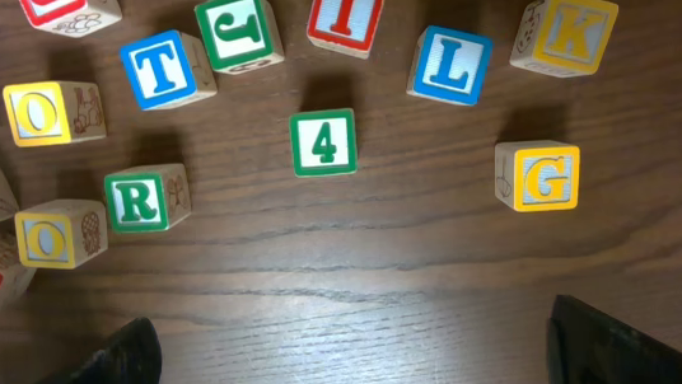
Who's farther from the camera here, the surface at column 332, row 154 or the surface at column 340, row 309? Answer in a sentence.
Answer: Between the surface at column 332, row 154 and the surface at column 340, row 309, the more distant from the lens is the surface at column 340, row 309.
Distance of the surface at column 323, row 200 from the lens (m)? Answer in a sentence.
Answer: The range from the camera to the surface at column 323, row 200 is 0.232 metres.
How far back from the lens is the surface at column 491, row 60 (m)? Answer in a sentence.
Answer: The surface at column 491, row 60 has a depth from the camera of 0.212 metres.
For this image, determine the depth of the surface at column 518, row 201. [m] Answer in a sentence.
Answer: From the lens, the surface at column 518, row 201 is about 0.196 metres away.
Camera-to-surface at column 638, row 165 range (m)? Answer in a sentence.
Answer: The surface at column 638, row 165 lies at roughly 0.220 metres from the camera.
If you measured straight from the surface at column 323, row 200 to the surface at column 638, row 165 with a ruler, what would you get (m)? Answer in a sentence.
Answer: The distance from the surface at column 323, row 200 to the surface at column 638, row 165 is 0.171 metres.
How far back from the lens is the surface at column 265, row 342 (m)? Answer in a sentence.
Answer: The surface at column 265, row 342 appears at a camera distance of 0.253 metres.
